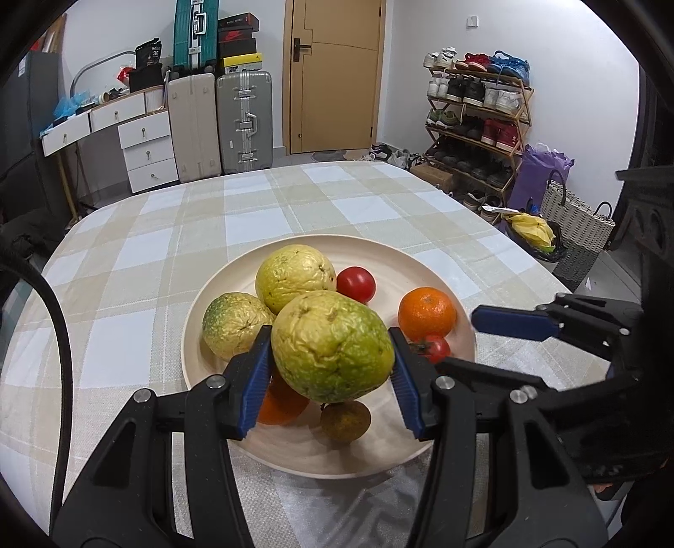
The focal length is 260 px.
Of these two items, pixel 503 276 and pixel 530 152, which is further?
pixel 530 152

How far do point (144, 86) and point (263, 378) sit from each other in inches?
83.93

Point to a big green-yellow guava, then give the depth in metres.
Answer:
(333, 348), 0.084 metres

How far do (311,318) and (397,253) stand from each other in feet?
0.455

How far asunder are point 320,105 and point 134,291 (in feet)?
9.077

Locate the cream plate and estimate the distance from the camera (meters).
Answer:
(397,270), 0.211 meters

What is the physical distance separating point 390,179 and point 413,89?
2.469 metres

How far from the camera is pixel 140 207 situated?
339 mm

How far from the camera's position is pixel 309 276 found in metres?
0.155

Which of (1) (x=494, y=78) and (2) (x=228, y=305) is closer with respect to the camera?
(2) (x=228, y=305)

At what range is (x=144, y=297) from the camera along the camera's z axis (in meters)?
0.193

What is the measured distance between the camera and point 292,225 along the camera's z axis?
30.0 centimetres

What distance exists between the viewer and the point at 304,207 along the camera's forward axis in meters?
0.340

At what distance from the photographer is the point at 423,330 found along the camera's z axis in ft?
0.506

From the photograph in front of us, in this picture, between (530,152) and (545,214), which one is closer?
(545,214)

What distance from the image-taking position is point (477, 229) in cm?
32.7

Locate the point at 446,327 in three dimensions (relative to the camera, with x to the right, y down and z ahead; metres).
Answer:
(0.076, 0.041, 0.154)

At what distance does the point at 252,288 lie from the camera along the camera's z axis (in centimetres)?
20.2

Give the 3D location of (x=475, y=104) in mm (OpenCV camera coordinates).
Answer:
(918, -1012, 1219)
